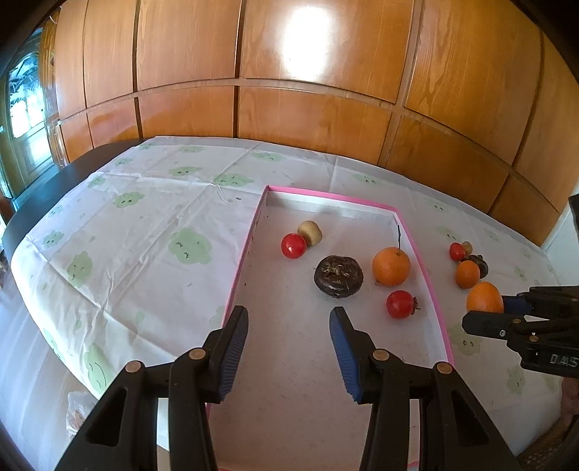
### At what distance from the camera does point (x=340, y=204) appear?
about 289 millimetres

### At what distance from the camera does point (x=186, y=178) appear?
about 343 millimetres

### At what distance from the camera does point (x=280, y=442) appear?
about 113 millimetres

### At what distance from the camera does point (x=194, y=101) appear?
about 463 millimetres

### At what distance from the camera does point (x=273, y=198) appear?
about 289 millimetres

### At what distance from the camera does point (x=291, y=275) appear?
about 218 millimetres

